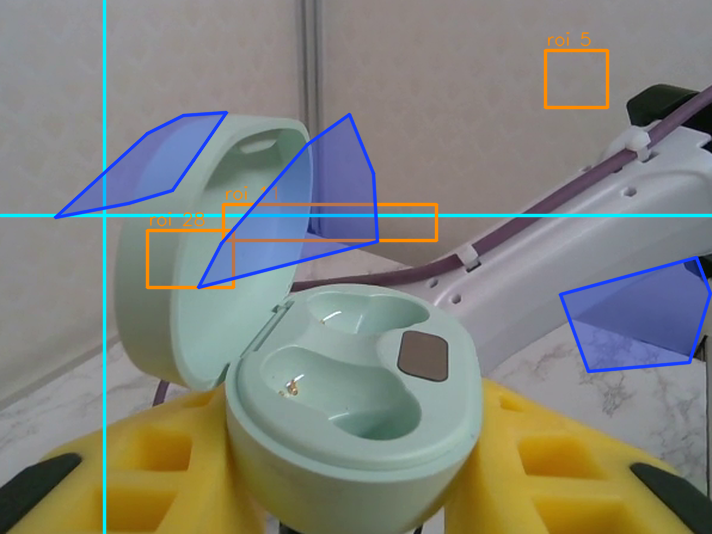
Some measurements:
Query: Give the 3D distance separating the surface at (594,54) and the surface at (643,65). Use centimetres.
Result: About 6.3 centimetres
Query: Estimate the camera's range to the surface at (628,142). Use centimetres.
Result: About 22.8 centimetres
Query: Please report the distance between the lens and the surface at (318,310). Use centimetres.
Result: About 10.1 centimetres
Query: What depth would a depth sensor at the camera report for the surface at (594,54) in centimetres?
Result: About 64.0 centimetres
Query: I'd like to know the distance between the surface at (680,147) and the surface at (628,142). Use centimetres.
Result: About 2.1 centimetres
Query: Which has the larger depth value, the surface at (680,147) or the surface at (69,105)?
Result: The surface at (69,105)
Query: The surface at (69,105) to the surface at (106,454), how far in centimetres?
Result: About 59.7 centimetres
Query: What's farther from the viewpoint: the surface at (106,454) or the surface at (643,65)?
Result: The surface at (643,65)
